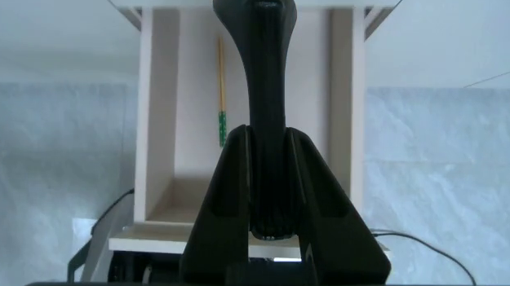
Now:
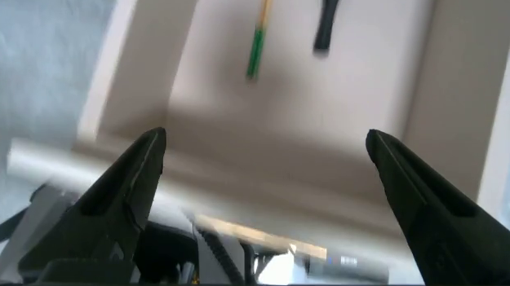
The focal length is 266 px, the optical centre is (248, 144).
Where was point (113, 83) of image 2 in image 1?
[146, 192]
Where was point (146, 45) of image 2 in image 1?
[156, 158]
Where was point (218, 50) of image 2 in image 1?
[197, 132]
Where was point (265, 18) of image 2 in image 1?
[223, 105]
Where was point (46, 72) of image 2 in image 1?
[66, 148]
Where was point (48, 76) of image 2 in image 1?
[68, 150]
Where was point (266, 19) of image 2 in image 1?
[224, 105]
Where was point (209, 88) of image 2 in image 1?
[198, 159]
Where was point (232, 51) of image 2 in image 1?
[207, 131]
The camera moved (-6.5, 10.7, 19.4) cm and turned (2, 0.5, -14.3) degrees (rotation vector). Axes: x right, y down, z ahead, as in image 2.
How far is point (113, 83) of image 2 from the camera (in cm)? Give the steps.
Match in image 1: (146, 192)
Lens distortion: small
Corrected for the turn = (146, 192) rotated by (-2, -0.5, 14.3) degrees = (133, 174)
Shift in y = 174 − 83 = 91 px
Pixels from centre = 174 − 144 = 30 px
Depth = (focal length × move down − pixels from centre × move ahead) / shift = (266 × 10.7 − 30 × 19.4) / 91 = (2846.2 − 582) / 91 = 2264.2 / 91 = 24.9 cm
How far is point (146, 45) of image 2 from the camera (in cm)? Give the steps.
Match in image 1: (156, 158)
Lens distortion: small
Corrected for the turn = (156, 158) rotated by (-2, -0.5, 14.3) degrees = (152, 144)
Shift in y = 144 − 45 = 99 px
Pixels from centre = 144 − 144 = 0 px
Depth = (focal length × move down − pixels from centre × move ahead) / shift = (266 × 10.7 − 0 × 19.4) / 99 = (2846.2 − 0) / 99 = 2846.2 / 99 = 28.7 cm
